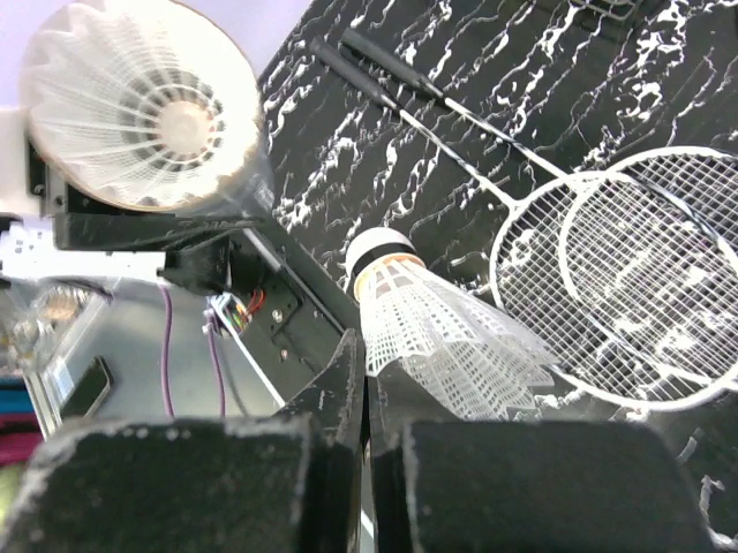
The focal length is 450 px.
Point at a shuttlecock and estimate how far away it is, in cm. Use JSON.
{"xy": [140, 95], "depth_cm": 14.9}
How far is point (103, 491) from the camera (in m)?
0.031
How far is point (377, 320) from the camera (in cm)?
13.4
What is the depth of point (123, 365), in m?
0.773
